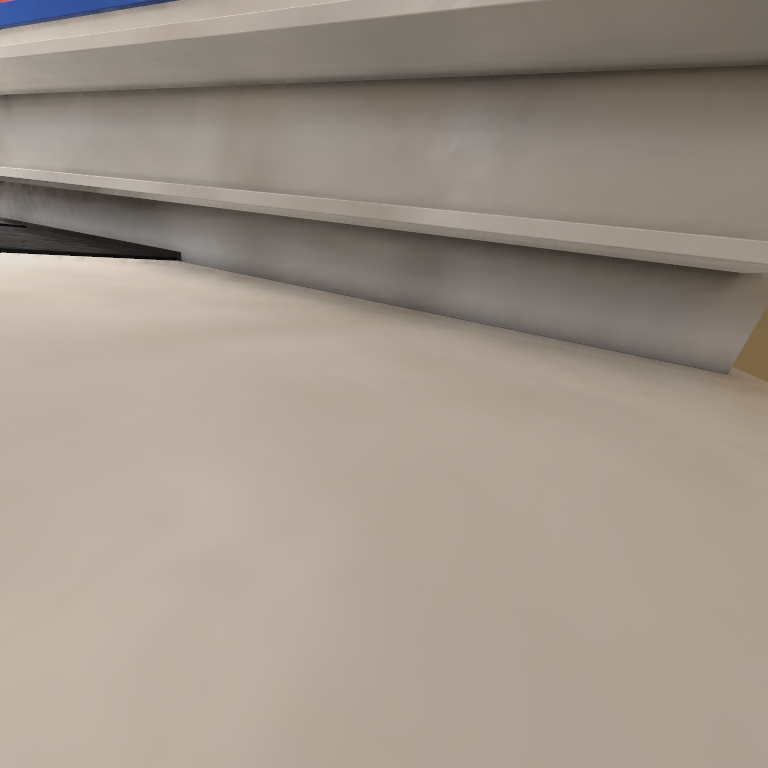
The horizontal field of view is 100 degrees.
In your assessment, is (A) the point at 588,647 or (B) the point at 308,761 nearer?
(B) the point at 308,761

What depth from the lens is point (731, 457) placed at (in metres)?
0.245

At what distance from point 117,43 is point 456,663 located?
110.6cm

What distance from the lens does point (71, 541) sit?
10.9cm

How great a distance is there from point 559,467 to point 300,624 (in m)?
0.169

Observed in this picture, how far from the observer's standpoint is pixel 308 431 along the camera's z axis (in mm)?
194

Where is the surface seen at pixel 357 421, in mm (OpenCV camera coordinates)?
(-18, 25, 214)

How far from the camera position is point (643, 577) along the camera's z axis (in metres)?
0.129

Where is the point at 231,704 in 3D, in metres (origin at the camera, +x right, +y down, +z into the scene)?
(-0.037, 0.078, 0.077)

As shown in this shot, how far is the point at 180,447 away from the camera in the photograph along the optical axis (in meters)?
0.163

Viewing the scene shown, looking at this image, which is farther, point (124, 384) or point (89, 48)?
point (89, 48)

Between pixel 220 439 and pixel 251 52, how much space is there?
794 millimetres

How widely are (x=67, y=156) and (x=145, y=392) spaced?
1.410 meters

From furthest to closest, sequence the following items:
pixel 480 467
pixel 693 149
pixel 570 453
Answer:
pixel 693 149, pixel 570 453, pixel 480 467

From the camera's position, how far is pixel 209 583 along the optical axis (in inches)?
4.05

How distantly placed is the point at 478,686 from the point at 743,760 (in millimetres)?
67

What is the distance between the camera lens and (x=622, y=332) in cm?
58.9

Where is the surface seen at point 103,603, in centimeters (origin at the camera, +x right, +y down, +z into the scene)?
(-8.2, 6.4, 9.3)

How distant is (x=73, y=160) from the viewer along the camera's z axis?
1.027 metres

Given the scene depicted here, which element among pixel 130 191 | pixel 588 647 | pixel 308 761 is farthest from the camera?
pixel 130 191

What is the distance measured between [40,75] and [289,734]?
150.6cm

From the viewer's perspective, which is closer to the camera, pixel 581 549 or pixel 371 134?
pixel 581 549

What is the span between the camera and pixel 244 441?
0.577 feet
